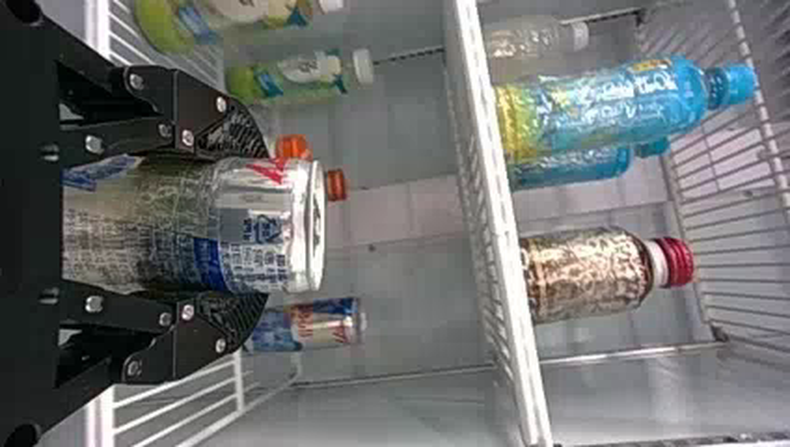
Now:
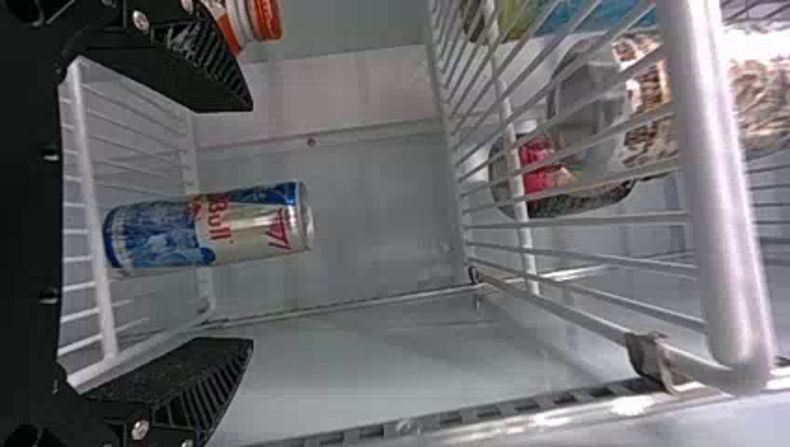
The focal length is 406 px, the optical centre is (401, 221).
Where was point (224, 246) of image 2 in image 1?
[308, 341]
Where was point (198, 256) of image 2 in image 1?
[292, 346]
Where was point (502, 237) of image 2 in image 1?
hidden
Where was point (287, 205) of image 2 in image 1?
[347, 315]
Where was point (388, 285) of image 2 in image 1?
[427, 361]
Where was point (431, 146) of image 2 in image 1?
[460, 253]
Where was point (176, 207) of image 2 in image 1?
[280, 314]
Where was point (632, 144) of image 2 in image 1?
hidden
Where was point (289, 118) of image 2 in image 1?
[356, 233]
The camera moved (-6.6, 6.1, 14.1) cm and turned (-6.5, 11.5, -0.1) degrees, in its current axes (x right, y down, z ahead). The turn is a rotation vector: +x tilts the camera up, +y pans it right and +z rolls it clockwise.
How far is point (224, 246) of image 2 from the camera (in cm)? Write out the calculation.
In image 1: (308, 341)
Lens distortion: small
Without the rotation = (308, 341) rotated by (6.5, -11.5, 0.1) degrees = (221, 298)
Parallax in y = 298 - 246 = 52 px
Pixels from centre = 298 - 221 = 77 px
Depth = (focal length * move down - pixels from centre * move ahead) / parallax = (406 * 6.1 - 77 * 14.1) / 52 = (2476.6 - 1085.7) / 52 = 1390.9 / 52 = 26.7 cm
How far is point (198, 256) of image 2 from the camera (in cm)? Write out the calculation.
In image 1: (292, 346)
Lens distortion: small
Without the rotation = (292, 346) rotated by (6.5, -11.5, 0.1) degrees = (203, 304)
Parallax in y = 304 - 256 = 48 px
Pixels from centre = 304 - 221 = 83 px
Depth = (focal length * move down - pixels from centre * move ahead) / parallax = (406 * 6.1 - 83 * 14.1) / 48 = (2476.6 - 1170.3) / 48 = 1306.3 / 48 = 27.2 cm
